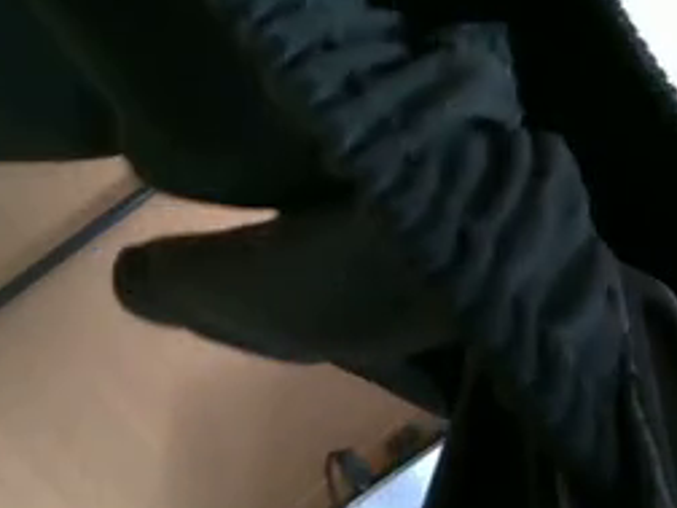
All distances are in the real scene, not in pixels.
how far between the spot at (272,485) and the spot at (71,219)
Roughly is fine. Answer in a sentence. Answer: The estimated distance from the spot at (71,219) to the spot at (272,485) is 44 cm.
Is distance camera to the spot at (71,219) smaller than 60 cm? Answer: no
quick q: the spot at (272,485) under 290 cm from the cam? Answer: yes
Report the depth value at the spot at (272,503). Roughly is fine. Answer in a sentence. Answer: From the look of it, the spot at (272,503) is 123 cm from the camera.
